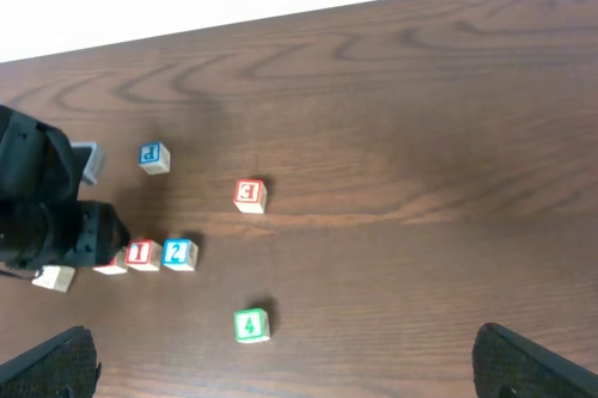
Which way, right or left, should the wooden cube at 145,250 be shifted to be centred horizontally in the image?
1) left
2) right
2) right
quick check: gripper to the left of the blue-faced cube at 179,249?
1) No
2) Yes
1) No
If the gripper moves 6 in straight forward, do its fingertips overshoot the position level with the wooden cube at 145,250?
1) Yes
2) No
2) No
